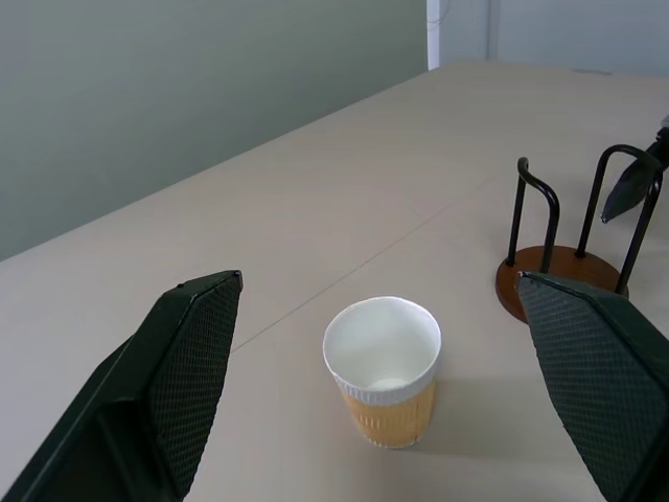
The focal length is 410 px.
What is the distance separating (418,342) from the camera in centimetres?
26.8

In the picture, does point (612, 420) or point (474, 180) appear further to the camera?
point (474, 180)

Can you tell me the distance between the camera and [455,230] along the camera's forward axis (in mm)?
473

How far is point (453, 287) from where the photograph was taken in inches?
15.87

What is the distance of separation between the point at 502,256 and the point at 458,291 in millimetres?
67

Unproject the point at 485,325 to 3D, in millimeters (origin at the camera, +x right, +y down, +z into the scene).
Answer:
(130, 63, 358)

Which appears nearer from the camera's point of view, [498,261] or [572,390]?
[572,390]

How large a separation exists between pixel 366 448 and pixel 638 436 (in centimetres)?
25.5

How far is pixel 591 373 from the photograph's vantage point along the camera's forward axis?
0.074 m

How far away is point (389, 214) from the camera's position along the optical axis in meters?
0.520

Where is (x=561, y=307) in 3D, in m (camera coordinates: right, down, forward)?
(0.047, 0.011, 0.085)

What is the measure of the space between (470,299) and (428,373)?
17.8 cm

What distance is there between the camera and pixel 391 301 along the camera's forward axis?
0.907 feet

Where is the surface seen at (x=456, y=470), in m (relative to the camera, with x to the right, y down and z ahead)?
(0.080, 0.144, 0.272)

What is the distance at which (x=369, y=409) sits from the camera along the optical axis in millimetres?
244

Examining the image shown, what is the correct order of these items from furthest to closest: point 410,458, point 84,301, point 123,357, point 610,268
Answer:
point 84,301, point 610,268, point 410,458, point 123,357

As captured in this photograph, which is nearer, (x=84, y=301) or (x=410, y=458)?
(x=410, y=458)

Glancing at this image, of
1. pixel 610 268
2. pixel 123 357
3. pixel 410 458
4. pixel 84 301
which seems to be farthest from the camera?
pixel 84 301

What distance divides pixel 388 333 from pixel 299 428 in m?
0.103

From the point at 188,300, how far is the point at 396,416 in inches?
8.01

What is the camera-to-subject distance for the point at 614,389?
6.8 cm

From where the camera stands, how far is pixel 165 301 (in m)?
0.077

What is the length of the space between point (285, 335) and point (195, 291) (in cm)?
32.2
